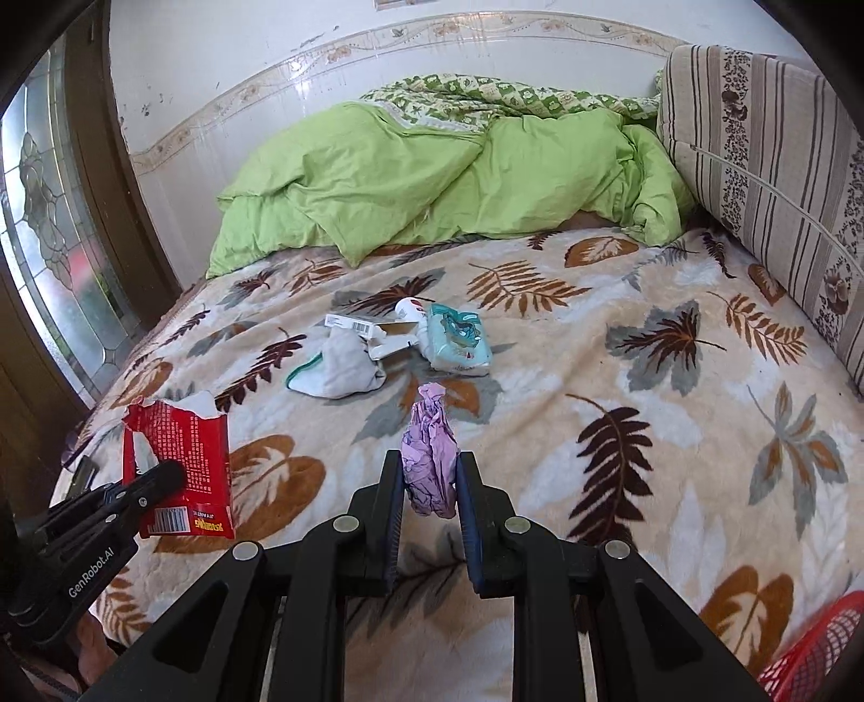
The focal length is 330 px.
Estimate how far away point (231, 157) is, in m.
0.760
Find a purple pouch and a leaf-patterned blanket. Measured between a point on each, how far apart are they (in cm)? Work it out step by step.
Purple pouch: pixel (430, 449), depth ≈ 11.3 cm
Leaf-patterned blanket: pixel (661, 400), depth ≈ 22.2 cm
Gap across the image ≈ 19.2 cm
Depth gap = 22.2 − 11.3 = 10.9 cm
Distance = √(gap across the image² + depth gap²) = √(19.2² + 10.9²) = 22.1 cm
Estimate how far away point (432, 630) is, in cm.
13.9
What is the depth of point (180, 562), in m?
0.177
